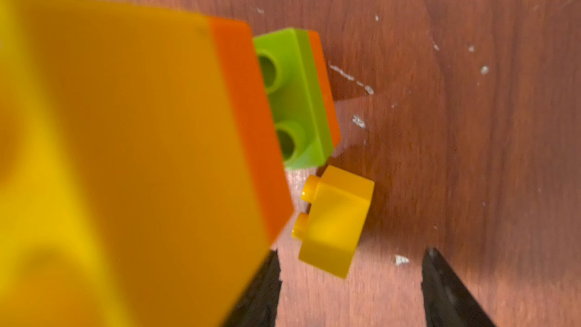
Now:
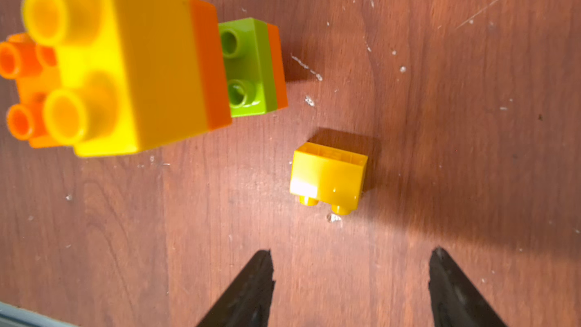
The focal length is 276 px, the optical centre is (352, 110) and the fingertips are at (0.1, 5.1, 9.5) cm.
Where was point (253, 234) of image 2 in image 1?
[299, 284]
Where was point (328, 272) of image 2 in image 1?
[396, 322]
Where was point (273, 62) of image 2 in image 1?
[321, 86]
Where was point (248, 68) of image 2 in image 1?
[293, 103]
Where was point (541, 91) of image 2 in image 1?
out of view
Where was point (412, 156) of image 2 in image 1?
[500, 180]
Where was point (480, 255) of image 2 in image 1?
out of view
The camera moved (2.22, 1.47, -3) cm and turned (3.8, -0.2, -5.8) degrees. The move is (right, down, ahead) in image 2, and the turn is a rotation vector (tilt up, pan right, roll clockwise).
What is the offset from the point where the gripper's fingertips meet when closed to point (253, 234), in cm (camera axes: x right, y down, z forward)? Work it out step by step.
In image 1: (299, 284)
Lens distortion: small
With the camera's turn undone = (299, 284) rotated by (-3.8, 0.2, 5.8) degrees = (279, 304)
Disparity in y = 304 - 234 = 70 px
Pixels from centre = 304 - 110 = 194 px
Depth = (focal length × move down - pixels from centre × move ahead) / disparity = (276 × 1.47 - 194 × (-3)) / 70 = (405.72 - (-582)) / 70 = 987.72 / 70 = 14.1 cm
Right of the camera ≈ -5.0 cm
Down from the camera ≈ 5.9 cm
From the fingertips = (right, down, depth) - fingertips = (-5.0, 5.9, 14.1) - (0.1, 5.1, 9.5) = (-5.1, 0.8, 4.6) cm
Between the fingers? no
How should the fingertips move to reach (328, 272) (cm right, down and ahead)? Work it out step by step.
In image 1: (396, 322)
Lens distortion: small
With the camera's turn undone = (396, 322) rotated by (-3.8, 0.2, 5.8) degrees = (376, 357)
Disparity in y = 357 - 272 = 85 px
Pixels from centre = 357 - 110 = 247 px
Depth = (focal length × move down - pixels from centre × move ahead) / disparity = (276 × 1.47 - 247 × (-3)) / 85 = (405.72 - (-741)) / 85 = 1146.72 / 85 = 13.5 cm
Right of the camera ≈ -1.1 cm
Down from the camera ≈ 7.4 cm
From the fingertips = (right, down, depth) - fingertips = (-1.1, 7.4, 13.5) - (0.1, 5.1, 9.5) = (-1.2, 2.3, 4.0) cm
Between the fingers? no
